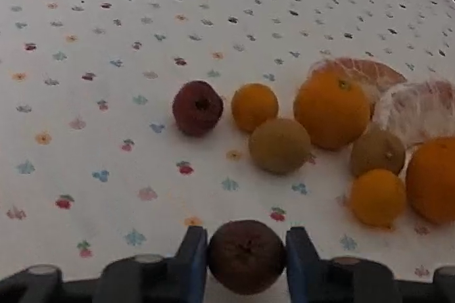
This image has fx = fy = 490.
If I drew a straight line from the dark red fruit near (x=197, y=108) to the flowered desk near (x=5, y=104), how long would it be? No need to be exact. About 10 centimeters.
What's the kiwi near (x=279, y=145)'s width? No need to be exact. About 3 centimeters.
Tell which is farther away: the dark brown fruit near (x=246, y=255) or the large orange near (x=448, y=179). The large orange.
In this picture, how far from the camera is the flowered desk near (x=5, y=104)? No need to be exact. About 22 centimeters.
